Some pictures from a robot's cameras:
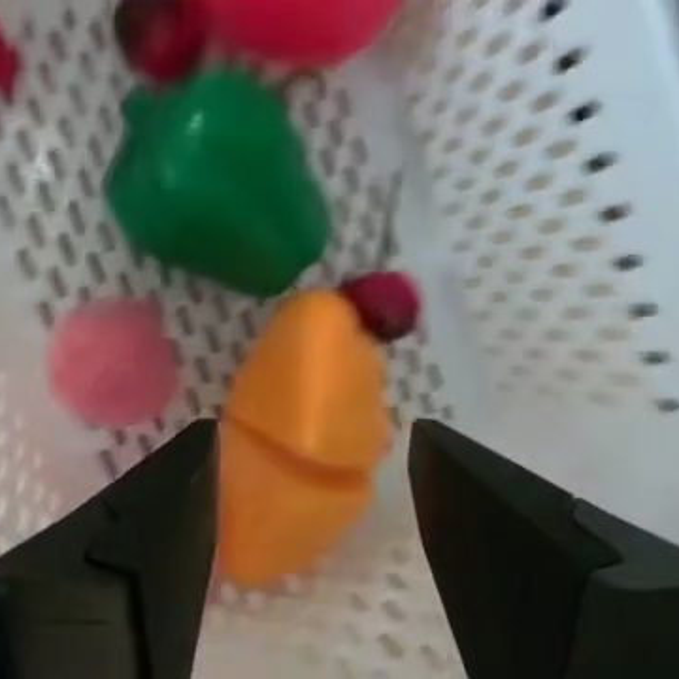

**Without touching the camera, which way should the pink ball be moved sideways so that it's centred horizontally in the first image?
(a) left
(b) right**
b

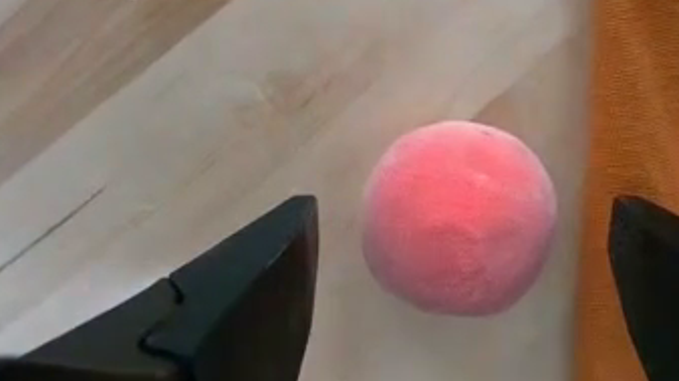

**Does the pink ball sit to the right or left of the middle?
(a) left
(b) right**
b

